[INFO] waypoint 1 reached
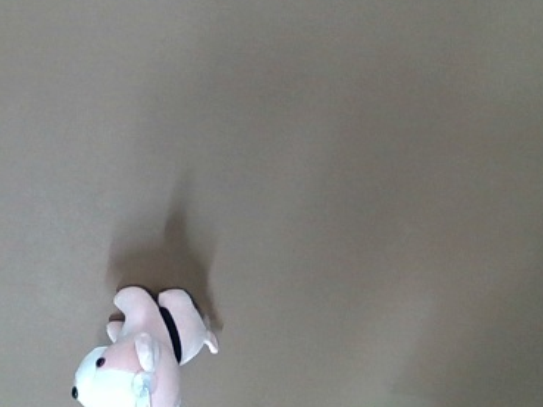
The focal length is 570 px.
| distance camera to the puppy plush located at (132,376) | 22 inches |
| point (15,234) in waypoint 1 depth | 25 inches |
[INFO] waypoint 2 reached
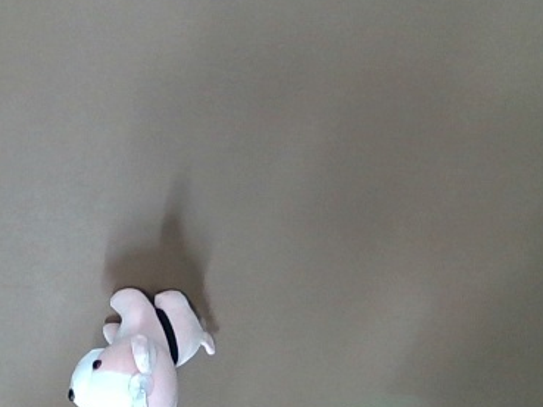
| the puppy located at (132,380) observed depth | 22 inches |
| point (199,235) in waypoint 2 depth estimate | 26 inches |
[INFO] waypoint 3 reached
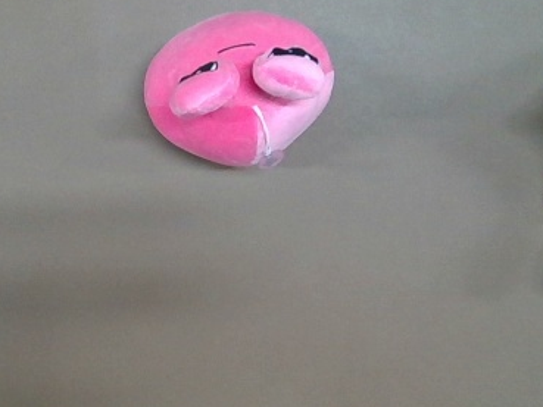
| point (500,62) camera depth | 26 inches |
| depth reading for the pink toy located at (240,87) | 19 inches |
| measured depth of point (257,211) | 26 inches |
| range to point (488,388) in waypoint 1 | 34 inches |
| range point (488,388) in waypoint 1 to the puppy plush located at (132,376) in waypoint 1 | 22 inches |
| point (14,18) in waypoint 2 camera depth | 20 inches |
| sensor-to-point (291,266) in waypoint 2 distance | 28 inches |
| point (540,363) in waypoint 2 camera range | 34 inches |
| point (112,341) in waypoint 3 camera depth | 27 inches |
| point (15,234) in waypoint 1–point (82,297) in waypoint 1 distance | 5 inches |
